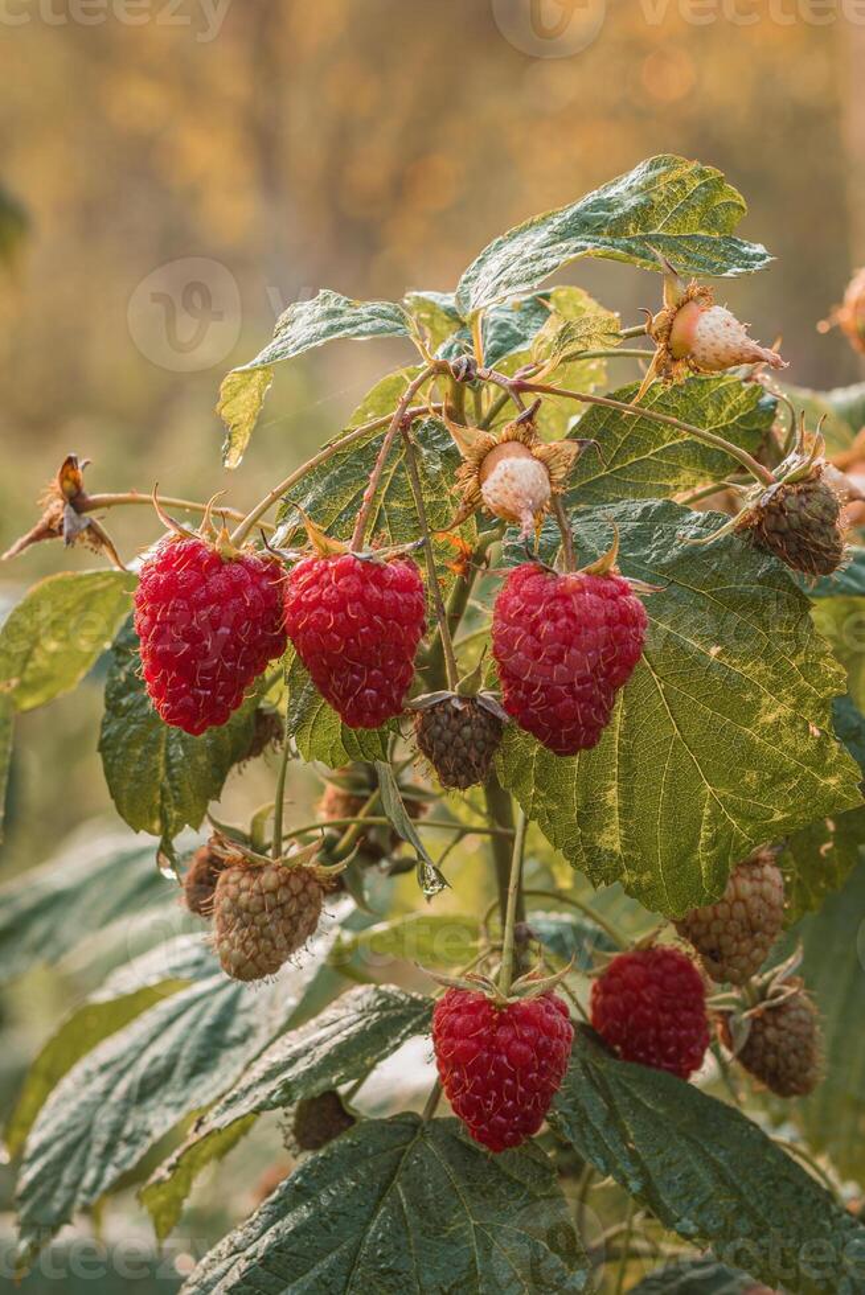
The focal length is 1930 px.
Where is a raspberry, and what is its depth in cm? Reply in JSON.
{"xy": [206, 629], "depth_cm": 22.0}
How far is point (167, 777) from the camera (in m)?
0.261
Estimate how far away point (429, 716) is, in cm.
22.6
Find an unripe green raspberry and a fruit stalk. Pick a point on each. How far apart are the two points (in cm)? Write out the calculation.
Unripe green raspberry: at (740, 921), depth ≈ 25.0 cm
Fruit stalk: at (431, 567), depth ≈ 22.5 cm
Offset in the image plane ≈ 6.0 cm
Depth offset = 25.0 − 22.5 = 2.5 cm
Total distance = √(offset in the image plane² + depth offset²) = √(6.0² + 2.5²) = 6.5 cm
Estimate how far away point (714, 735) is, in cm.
23.2
